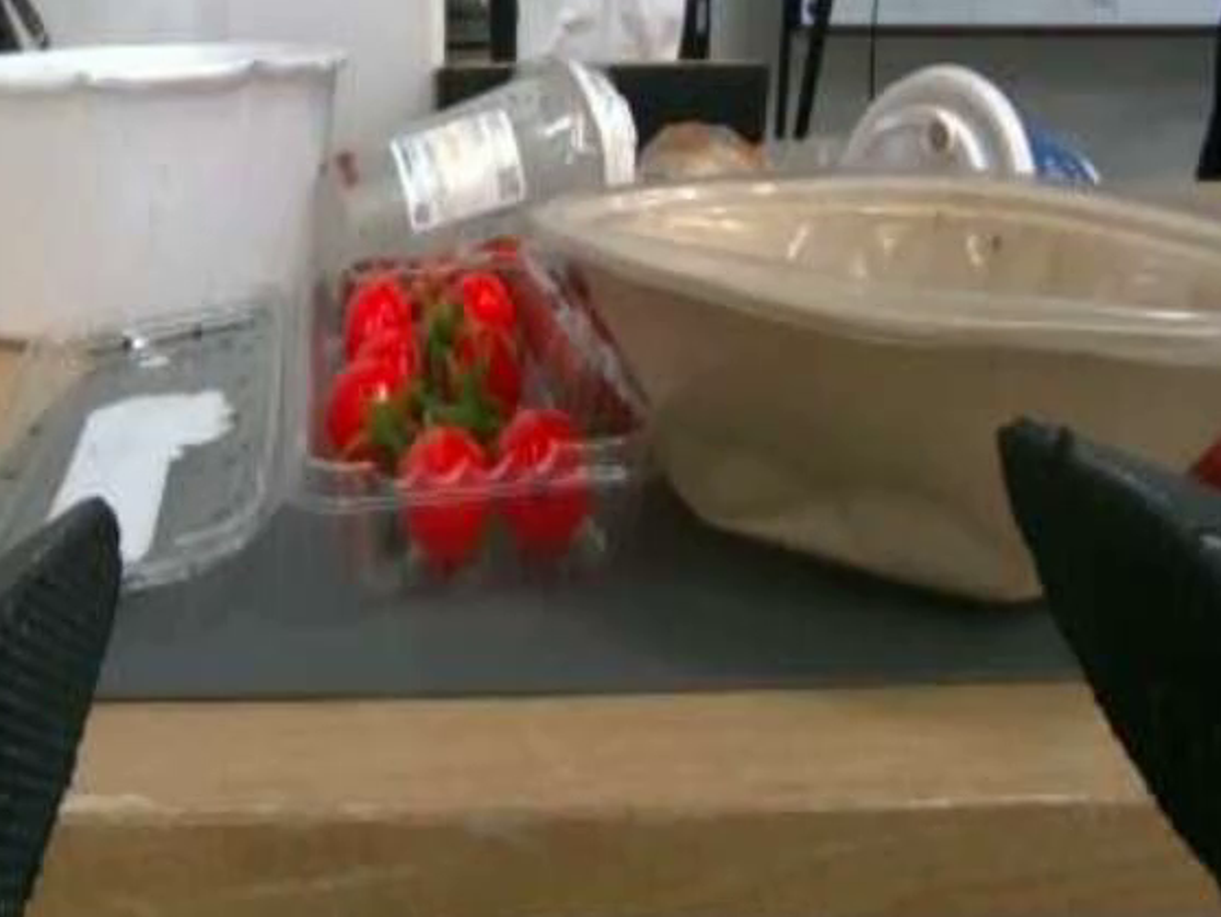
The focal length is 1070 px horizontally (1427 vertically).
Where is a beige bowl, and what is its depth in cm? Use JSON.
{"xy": [832, 340], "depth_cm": 23.1}
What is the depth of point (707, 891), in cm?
20.3
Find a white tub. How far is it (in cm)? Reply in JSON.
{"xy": [95, 180], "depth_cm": 43.0}
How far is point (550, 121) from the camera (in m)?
0.50
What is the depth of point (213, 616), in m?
0.26
